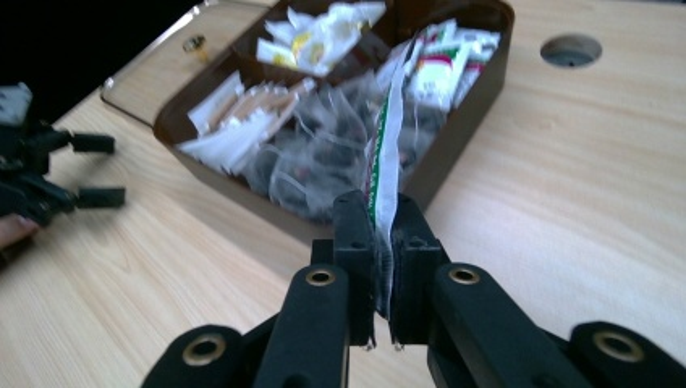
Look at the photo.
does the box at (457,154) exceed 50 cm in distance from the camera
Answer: No
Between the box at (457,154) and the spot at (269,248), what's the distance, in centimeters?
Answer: 17.0
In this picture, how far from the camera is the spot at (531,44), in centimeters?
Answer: 34.1
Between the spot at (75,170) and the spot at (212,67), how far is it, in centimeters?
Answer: 22.6
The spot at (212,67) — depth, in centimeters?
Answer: 35.2
